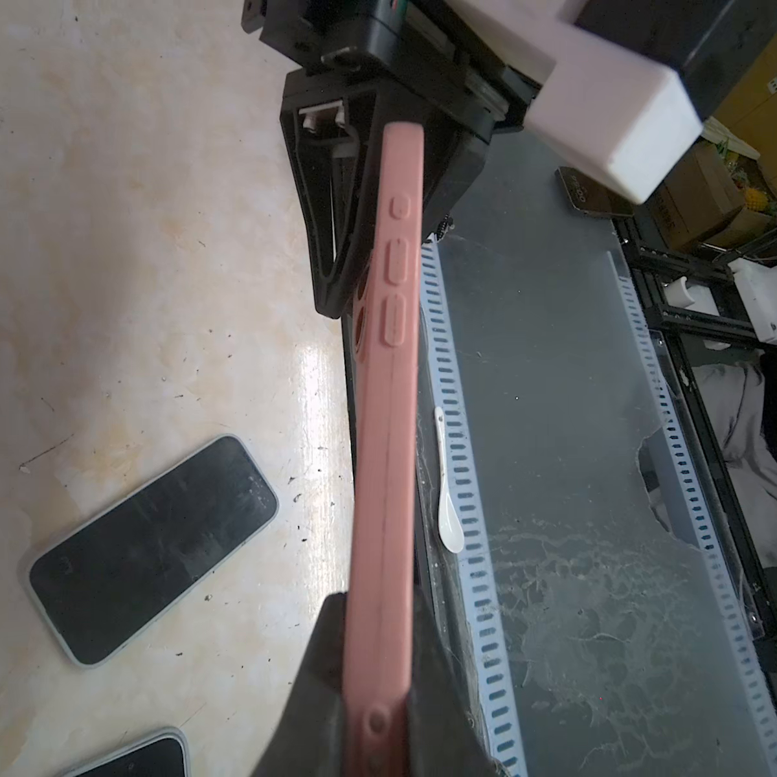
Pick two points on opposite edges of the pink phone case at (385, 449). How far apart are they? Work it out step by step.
Physical span ≈ 1.0 cm
Edges: (357, 449), (414, 450)
Span in the image = √((414 − 357)² + (450 − 449)²) = 57 px
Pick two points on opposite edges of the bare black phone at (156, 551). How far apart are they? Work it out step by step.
Physical span ≈ 7.2 cm
Edges: (121, 501), (185, 592)
Span in the image = √((185 − 121)² + (592 − 501)²) = 111 px
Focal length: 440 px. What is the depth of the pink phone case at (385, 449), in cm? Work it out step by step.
Depth = focal length × physical span / span in the image = 440 × 1.0 / 57 = 7.7 cm
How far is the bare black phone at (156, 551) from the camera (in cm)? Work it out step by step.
Depth = focal length × physical span / span in the image = 440 × 7.2 / 111 = 28.5 cm
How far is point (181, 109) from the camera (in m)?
0.436
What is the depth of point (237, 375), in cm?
36.9
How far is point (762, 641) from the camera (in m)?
0.527
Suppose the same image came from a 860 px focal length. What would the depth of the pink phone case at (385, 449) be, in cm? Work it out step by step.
Depth = focal length × physical span / span in the image = 860 × 1.0 / 57 = 15.1 cm
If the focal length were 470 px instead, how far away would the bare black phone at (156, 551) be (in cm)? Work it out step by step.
Depth = focal length × physical span / span in the image = 470 × 7.2 / 111 = 30.5 cm
